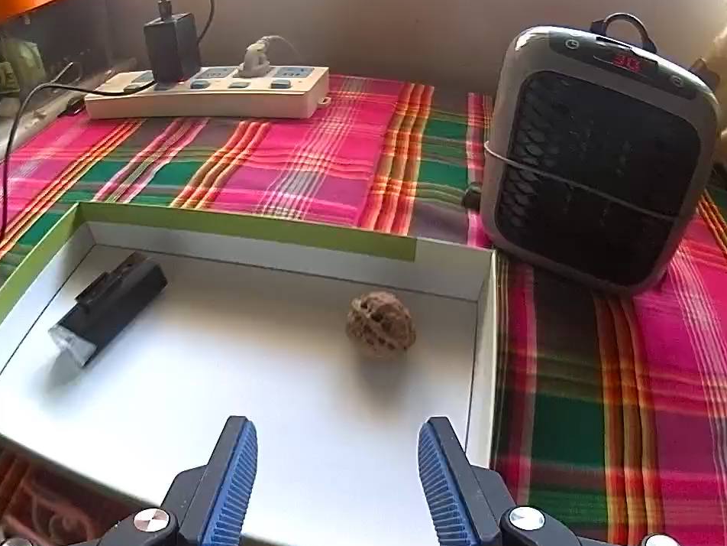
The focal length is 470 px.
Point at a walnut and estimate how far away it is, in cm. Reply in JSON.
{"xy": [376, 324], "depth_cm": 19.7}
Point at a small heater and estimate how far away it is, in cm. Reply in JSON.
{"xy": [602, 134], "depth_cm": 18.2}
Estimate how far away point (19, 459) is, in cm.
17.9
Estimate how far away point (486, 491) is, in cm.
8.5
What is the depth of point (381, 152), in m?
0.35
